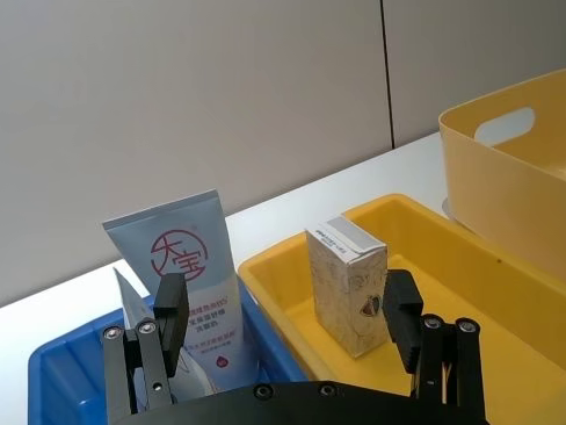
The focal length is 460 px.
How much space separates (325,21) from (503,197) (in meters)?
0.320

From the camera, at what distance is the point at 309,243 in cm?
37.4

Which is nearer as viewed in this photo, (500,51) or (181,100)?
(181,100)

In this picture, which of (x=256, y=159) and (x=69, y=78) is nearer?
(x=69, y=78)

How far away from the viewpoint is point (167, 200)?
58.2 cm

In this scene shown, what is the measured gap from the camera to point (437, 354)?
0.144 metres

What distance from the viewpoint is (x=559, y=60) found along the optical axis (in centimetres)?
79.8

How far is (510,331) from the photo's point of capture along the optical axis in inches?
14.42

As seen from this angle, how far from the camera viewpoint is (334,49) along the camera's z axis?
59.9 centimetres

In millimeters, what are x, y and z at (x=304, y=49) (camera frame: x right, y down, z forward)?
(27, -204, 580)

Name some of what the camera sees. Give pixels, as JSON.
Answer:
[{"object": "tubes", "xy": [184, 266]}]

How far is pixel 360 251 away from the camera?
0.332m

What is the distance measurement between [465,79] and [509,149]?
0.235 m

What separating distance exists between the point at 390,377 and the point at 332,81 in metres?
0.403

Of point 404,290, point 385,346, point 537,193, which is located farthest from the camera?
point 385,346

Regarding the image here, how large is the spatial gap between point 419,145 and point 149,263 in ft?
1.685

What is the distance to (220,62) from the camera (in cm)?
53.9

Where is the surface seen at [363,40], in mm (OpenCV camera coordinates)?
(106, -227, 613)
